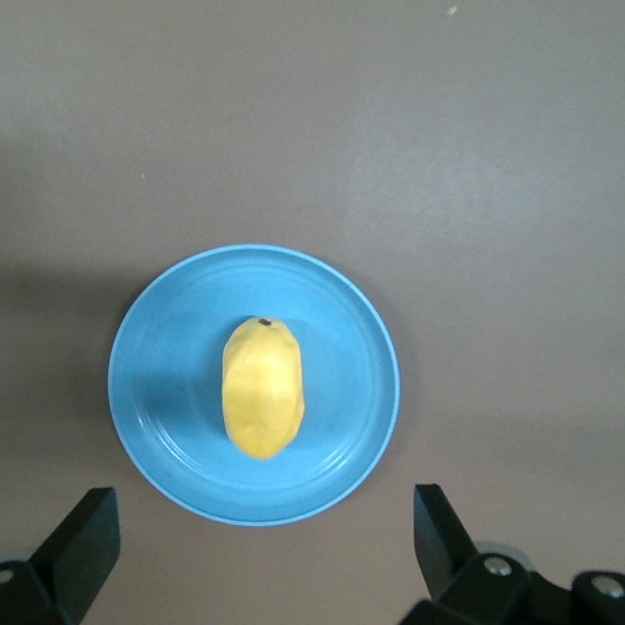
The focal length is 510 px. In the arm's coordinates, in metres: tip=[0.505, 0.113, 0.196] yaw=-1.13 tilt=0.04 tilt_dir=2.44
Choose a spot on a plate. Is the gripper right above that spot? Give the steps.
Plate: pixel (164, 365)
Spot straight below the gripper: (287, 386)
Gap right in the image ~ -0.088 m
Gap up in the image ~ 0.001 m
Image right, in the arm's axes = (cos(yaw), sin(yaw)) = (cos(-1.13), sin(-1.13)) = (0.427, -0.904)
Image up, in the arm's axes = (-sin(yaw), cos(yaw)) = (0.904, 0.427)
Move = gap right * image right + gap up * image up = -0.088 * (0.427, -0.904) + 0.001 * (0.904, 0.427) = (-0.037, 0.080) m
Target = tip + move = (0.505, 0.113) + (-0.037, 0.080) = (0.468, 0.193) m
Length of the move = sqrt((-0.037)**2 + 0.080**2) = 0.088 m
Lined up (within 0.02 m)? 0.088 >= 0.02, so no
